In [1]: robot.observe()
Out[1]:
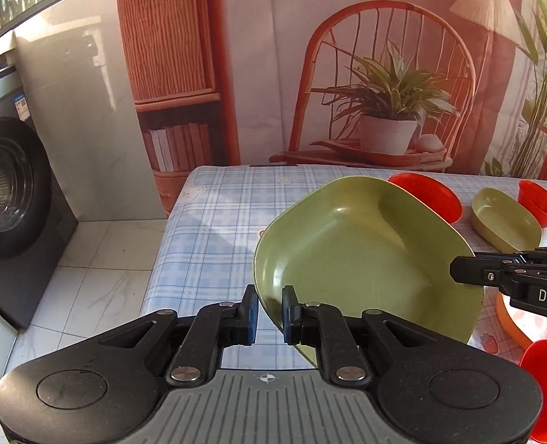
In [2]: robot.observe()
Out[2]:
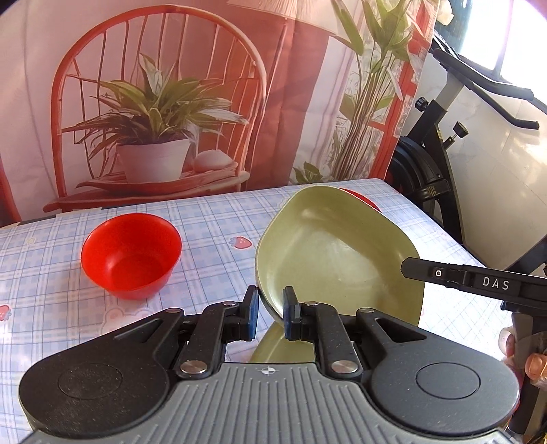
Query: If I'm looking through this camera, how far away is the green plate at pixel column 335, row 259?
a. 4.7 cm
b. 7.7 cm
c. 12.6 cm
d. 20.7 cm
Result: d
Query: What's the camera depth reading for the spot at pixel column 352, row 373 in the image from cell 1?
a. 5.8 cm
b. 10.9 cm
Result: a
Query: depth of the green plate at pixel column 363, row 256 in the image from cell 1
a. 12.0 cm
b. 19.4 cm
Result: b
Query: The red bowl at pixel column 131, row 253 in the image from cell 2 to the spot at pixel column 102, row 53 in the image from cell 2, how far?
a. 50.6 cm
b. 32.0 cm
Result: b
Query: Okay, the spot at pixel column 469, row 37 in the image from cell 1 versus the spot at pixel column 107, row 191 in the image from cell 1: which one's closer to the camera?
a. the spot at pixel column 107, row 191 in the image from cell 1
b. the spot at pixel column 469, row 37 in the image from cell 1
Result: b
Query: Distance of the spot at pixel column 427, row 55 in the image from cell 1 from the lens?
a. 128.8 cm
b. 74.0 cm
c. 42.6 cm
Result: c
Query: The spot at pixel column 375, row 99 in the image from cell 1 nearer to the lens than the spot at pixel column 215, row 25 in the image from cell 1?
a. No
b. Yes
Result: a
